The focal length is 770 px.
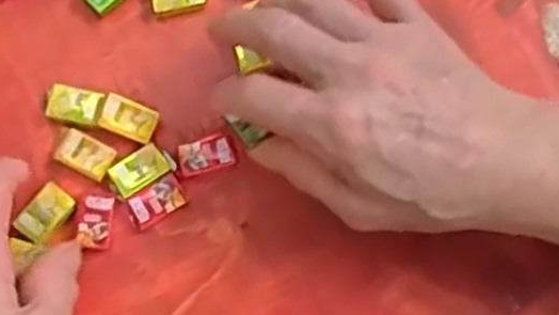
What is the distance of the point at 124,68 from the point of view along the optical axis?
38.0 cm

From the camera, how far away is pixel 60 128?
370mm

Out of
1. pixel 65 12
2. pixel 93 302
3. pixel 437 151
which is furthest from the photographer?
pixel 65 12

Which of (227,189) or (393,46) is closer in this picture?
(393,46)

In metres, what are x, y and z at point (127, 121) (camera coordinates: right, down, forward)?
(-0.072, -0.017, 0.362)

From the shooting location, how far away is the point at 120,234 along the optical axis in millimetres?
357

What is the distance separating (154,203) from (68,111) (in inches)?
2.41

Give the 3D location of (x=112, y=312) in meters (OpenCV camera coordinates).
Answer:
(-0.076, 0.070, 0.350)

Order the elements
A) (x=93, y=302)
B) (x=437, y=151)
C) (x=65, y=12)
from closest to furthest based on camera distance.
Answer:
(x=437, y=151), (x=93, y=302), (x=65, y=12)

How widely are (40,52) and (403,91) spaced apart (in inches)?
7.51

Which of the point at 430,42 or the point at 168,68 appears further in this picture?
the point at 168,68

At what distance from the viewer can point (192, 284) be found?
1.160 ft

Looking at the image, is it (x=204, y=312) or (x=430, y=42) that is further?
(x=204, y=312)

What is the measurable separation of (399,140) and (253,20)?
0.250ft

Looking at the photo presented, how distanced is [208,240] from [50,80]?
112mm

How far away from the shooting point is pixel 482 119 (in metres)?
0.299

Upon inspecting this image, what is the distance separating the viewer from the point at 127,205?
1.168ft

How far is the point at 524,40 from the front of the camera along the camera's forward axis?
383 millimetres

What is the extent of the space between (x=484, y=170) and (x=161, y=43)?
17.6cm

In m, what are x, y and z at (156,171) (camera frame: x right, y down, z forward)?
(-0.057, 0.006, 0.358)

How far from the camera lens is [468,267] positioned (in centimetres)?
35.7

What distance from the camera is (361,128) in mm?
288
